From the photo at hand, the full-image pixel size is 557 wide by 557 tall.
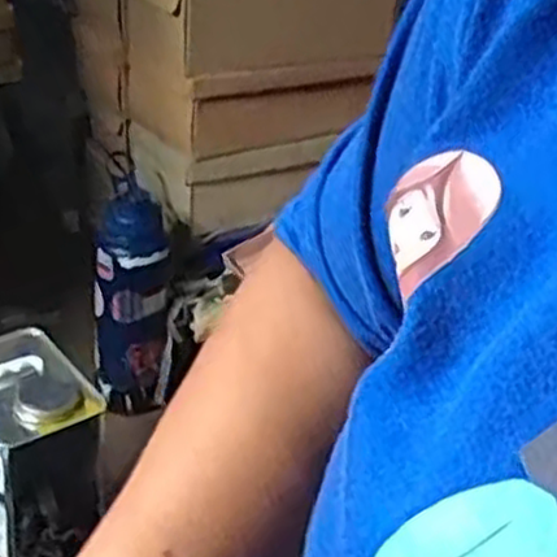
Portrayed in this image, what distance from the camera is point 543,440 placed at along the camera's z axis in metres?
0.18

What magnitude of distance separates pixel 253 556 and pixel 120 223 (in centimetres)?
77.3

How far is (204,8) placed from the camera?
1084 millimetres

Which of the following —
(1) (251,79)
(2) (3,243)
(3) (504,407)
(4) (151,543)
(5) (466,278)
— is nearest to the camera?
(3) (504,407)

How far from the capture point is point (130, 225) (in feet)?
3.49

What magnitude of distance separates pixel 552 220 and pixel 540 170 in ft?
0.05

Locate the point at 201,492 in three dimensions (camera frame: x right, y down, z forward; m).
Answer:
(-0.027, 0.074, 0.325)

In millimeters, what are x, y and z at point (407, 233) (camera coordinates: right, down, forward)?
(32, -11, 227)

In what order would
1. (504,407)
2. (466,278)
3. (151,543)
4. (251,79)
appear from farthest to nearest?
(251,79)
(151,543)
(466,278)
(504,407)

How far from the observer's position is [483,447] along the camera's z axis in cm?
18.4

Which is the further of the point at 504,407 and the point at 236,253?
the point at 236,253

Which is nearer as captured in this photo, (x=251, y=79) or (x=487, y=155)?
(x=487, y=155)

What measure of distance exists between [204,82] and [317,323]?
31.04 inches

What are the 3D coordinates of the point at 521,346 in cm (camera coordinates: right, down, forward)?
(5.0, 1.4, 19.1)

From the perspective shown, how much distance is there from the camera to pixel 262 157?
1179mm

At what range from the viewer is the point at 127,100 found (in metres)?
1.19

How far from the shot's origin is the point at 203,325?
3.664 ft

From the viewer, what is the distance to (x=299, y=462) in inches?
13.15

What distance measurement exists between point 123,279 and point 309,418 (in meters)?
0.77

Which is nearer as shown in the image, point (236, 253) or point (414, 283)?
point (414, 283)

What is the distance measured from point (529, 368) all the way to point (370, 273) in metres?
0.14

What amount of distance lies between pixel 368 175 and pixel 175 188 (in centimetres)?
95.4

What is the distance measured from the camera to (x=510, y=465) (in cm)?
17.9
